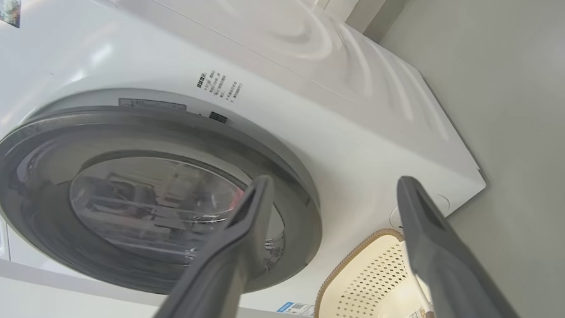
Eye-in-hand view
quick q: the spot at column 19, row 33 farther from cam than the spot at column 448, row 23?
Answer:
nope
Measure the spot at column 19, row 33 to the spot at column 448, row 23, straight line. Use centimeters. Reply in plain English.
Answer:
Around 91.2 cm, point to point.
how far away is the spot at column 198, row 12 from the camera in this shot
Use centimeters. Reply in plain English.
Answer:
The camera is 41.0 cm from the spot at column 198, row 12.
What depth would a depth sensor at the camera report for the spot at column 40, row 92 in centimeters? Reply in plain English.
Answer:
Around 40.7 cm.
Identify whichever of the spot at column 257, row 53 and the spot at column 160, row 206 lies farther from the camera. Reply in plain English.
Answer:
The spot at column 160, row 206, it's more distant.
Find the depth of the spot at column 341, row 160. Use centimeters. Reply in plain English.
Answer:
46.5 cm or so.
